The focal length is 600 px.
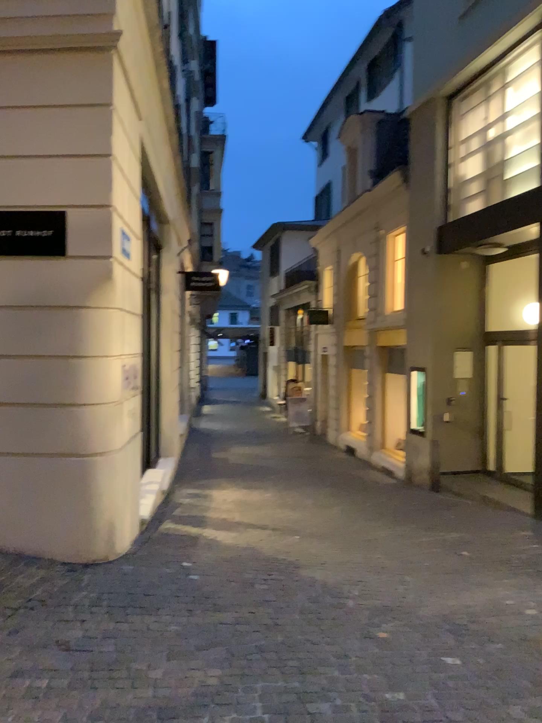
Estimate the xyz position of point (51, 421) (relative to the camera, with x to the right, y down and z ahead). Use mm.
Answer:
(-1689, 518, 4609)

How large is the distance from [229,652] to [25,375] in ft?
8.57

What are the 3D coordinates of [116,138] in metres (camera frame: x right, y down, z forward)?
(-1.17, -1.64, 4.55)

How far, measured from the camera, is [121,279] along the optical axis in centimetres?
462

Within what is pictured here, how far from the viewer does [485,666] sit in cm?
314

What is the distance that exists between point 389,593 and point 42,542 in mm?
2647

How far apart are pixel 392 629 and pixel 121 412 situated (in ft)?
8.32

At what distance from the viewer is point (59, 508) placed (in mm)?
4602

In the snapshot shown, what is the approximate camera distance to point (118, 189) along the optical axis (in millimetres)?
4562

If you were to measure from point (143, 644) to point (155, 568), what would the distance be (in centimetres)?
114

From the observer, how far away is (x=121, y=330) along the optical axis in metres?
4.69

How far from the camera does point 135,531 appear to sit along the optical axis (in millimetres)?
4980

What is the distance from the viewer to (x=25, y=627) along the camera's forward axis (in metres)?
3.39

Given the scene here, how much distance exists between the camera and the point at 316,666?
309 cm

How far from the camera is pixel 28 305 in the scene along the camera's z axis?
15.1 ft

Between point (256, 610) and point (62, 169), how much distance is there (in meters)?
3.48

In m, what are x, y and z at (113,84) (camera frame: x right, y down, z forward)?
(-1.20, -2.05, 4.55)
